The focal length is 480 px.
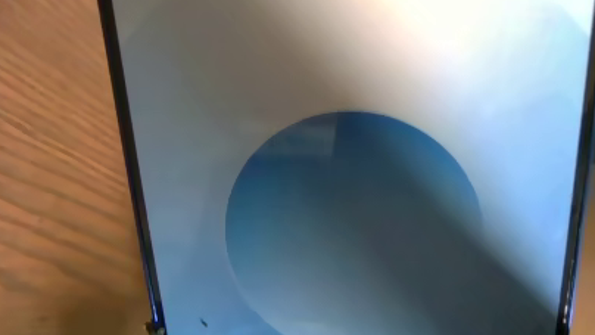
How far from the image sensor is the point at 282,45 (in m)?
0.072

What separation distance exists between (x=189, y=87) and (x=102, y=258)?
33.7 centimetres

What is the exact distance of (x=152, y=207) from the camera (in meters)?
0.083

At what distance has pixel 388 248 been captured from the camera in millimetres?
77

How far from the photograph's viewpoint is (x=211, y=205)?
0.081 metres

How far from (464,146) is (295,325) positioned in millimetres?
42

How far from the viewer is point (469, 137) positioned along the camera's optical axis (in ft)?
0.232

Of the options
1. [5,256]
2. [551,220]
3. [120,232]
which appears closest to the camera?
[551,220]

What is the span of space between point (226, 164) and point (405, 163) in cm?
2.9

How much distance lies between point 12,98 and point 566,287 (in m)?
0.302

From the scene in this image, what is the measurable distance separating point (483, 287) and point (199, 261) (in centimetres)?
4.8

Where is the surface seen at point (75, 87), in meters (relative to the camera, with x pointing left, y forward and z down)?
(0.139, 0.330, -0.050)

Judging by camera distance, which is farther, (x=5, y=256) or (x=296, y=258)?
(x=5, y=256)

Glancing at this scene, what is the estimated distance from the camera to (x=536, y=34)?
6.5cm

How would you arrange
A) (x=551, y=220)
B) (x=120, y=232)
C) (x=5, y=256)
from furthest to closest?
(x=120, y=232)
(x=5, y=256)
(x=551, y=220)

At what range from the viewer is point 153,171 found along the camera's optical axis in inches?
3.21

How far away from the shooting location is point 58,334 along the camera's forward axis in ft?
1.143

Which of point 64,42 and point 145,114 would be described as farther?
point 64,42

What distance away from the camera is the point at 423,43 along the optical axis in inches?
2.69

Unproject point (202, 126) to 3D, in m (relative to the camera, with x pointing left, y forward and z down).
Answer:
(0.014, 0.078, -0.006)

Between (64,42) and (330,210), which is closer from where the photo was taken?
(330,210)

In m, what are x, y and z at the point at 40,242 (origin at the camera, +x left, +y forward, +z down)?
(0.160, 0.322, 0.048)
